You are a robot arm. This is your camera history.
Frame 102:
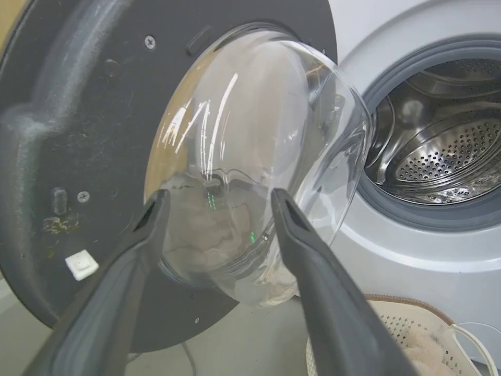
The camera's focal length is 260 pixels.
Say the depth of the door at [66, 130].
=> 127 mm
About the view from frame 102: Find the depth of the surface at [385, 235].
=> 555 mm
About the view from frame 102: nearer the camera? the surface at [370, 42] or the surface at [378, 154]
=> The surface at [370, 42]
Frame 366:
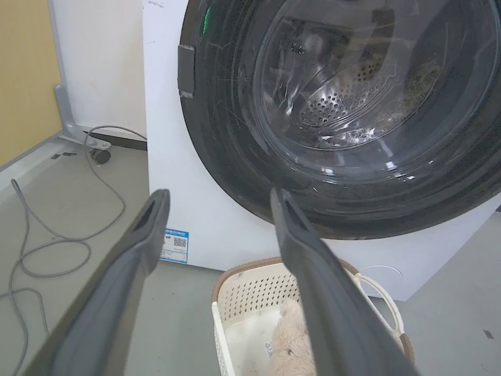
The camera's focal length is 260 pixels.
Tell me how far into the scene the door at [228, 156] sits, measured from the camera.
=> 382 mm
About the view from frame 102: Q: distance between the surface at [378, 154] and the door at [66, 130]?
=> 876 mm
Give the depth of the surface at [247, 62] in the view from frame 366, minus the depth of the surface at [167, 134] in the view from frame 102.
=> 160 mm
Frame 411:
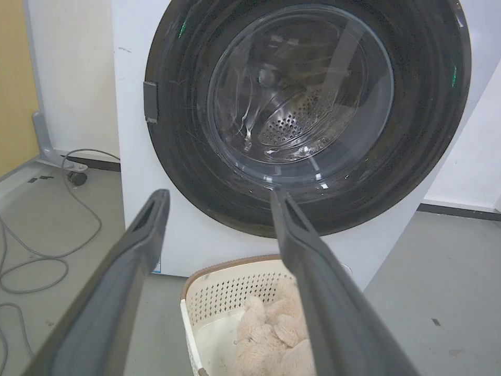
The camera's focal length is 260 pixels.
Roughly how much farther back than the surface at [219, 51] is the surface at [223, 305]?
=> 204 mm
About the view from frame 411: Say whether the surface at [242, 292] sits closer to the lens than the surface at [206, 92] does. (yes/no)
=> No
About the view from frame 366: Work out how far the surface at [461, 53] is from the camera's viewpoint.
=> 347 mm
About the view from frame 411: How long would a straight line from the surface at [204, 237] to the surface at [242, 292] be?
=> 160 mm
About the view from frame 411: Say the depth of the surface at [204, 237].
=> 567 mm
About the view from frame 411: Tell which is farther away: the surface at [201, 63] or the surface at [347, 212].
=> The surface at [347, 212]
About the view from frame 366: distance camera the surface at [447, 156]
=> 398 mm
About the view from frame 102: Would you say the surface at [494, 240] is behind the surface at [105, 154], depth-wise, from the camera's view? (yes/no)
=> Yes
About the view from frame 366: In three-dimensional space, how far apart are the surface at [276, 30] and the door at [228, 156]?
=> 181 mm
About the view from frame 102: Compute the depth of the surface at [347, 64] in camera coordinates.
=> 445 mm
